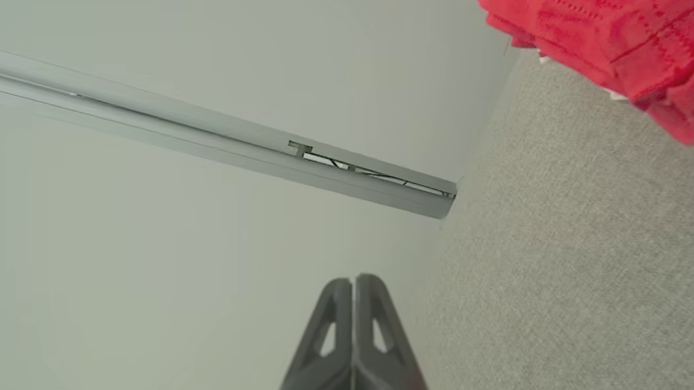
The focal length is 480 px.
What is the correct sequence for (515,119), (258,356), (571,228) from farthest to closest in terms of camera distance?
(258,356)
(515,119)
(571,228)

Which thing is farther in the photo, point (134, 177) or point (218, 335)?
point (218, 335)

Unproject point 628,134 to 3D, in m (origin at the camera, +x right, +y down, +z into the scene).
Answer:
(0.129, -0.027, 0.225)

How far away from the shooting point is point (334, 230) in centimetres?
76.0

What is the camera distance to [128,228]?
0.739 meters

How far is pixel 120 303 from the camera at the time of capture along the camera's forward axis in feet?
2.559

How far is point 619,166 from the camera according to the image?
0.225 meters

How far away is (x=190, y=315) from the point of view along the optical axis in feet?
2.605

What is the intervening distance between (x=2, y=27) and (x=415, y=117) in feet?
1.815

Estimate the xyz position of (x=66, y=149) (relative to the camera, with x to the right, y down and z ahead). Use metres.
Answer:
(-0.399, -0.064, 0.693)

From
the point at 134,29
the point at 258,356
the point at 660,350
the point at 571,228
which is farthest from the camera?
the point at 258,356

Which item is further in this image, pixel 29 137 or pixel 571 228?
pixel 29 137

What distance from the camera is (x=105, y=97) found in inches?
26.51

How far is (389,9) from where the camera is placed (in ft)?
2.146

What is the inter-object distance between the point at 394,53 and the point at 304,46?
11.9cm

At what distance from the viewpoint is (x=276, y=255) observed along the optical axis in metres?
0.767

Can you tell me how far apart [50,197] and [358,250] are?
1.535 feet

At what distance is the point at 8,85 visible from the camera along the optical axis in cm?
65.8

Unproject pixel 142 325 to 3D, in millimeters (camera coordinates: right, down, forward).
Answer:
(-345, 221, 797)

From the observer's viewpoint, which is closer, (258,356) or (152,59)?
(152,59)

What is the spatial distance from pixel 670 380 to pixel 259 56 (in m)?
0.608

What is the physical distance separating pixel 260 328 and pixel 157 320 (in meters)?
0.171

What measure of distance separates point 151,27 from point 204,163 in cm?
18.7
